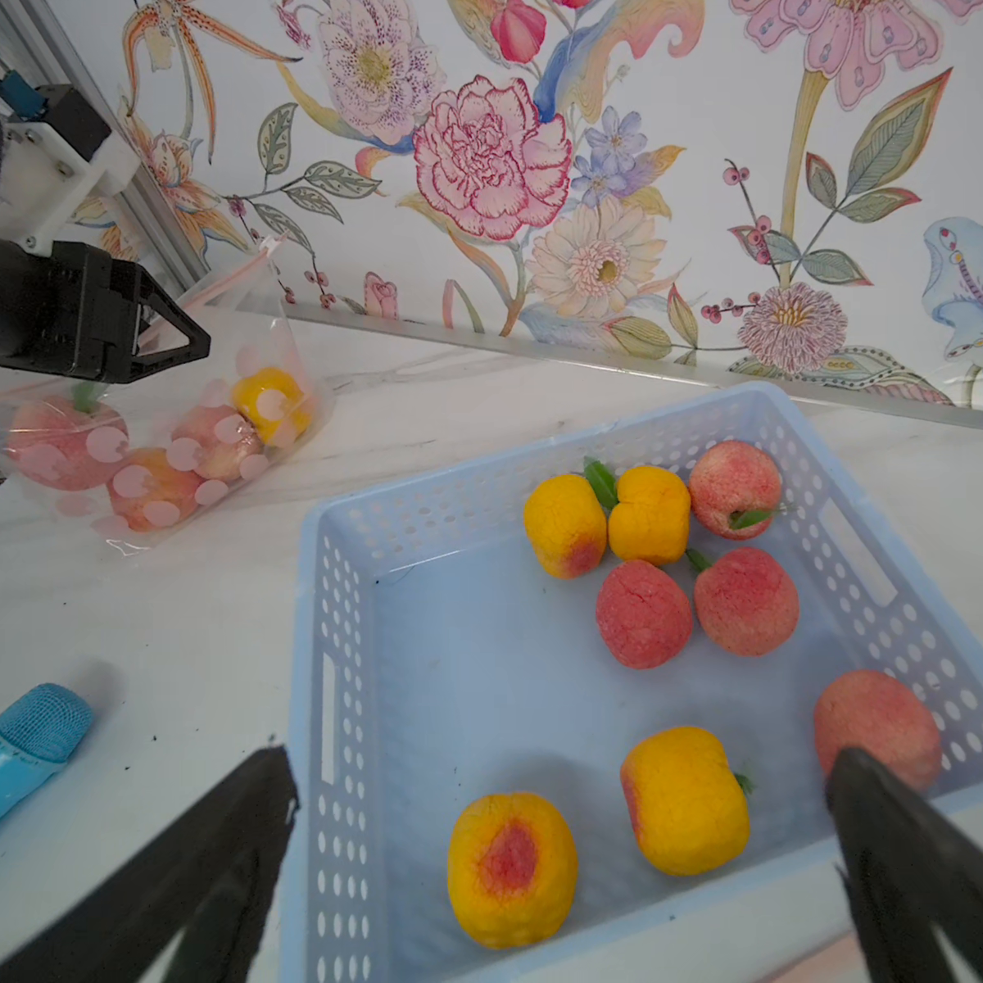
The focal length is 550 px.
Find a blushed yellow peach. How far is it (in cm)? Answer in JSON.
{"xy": [513, 869], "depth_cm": 24.9}
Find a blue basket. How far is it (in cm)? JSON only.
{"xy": [331, 595], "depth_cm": 34.6}
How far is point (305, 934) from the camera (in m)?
0.22
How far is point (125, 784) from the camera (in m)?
0.35
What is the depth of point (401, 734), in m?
0.35
